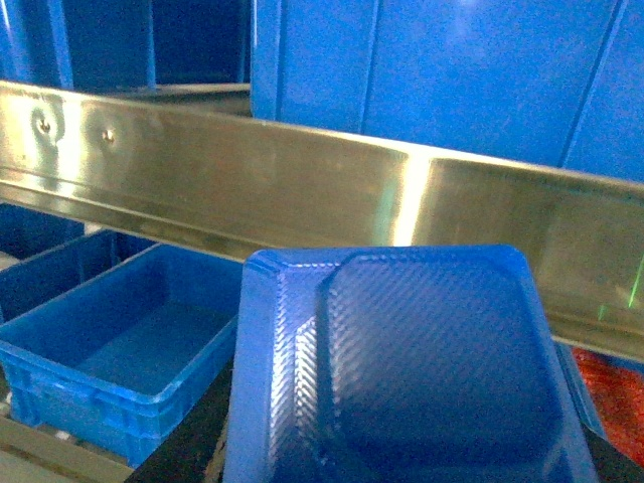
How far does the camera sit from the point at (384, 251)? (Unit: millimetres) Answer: roughly 67 mm
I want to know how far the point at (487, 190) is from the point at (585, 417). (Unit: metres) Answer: roughly 0.574 m
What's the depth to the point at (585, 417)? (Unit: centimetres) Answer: roughly 61.5 cm
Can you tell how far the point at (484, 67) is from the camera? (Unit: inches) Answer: roughly 9.4 in
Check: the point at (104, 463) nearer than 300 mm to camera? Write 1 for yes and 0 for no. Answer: 0
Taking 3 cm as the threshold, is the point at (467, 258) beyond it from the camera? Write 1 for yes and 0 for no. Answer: 1
